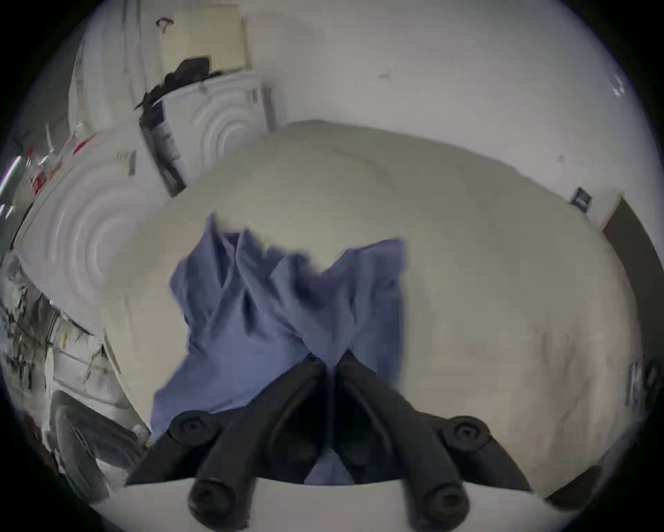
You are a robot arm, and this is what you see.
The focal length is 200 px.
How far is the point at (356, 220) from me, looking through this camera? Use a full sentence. The distance from the camera to the point at (356, 220) is 32.4cm.
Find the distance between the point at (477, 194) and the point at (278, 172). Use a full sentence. The segment joining the point at (477, 194) and the point at (278, 172) has a length of 50.9cm.
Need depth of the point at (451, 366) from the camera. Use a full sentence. The scene depth at the point at (451, 366) is 18.0cm.
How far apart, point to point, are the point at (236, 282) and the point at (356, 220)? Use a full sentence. Going straight from the point at (236, 282) to the point at (356, 220) covers 21.2cm.
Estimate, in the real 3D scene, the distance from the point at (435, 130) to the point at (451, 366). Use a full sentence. distance from the point at (435, 130) to the point at (451, 366) is roughly 96.2cm
